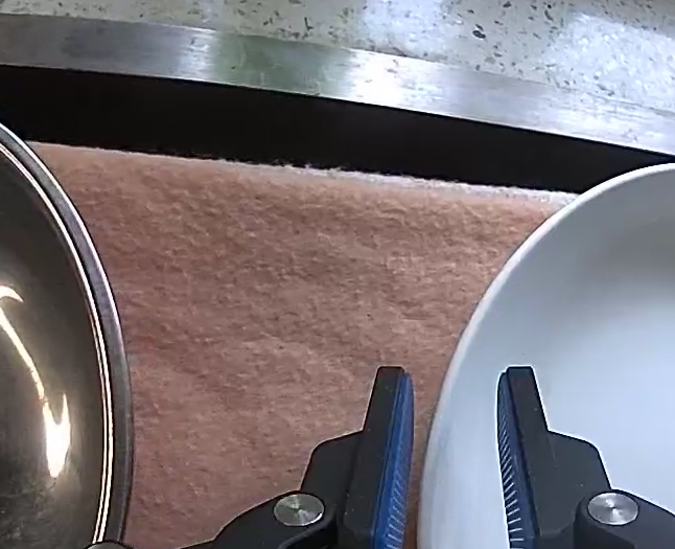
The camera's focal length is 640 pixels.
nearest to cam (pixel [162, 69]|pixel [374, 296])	pixel [374, 296]
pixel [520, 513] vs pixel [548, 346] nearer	pixel [520, 513]
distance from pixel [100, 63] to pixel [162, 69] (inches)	0.8
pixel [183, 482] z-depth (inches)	5.4
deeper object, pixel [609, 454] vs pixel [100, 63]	pixel [100, 63]
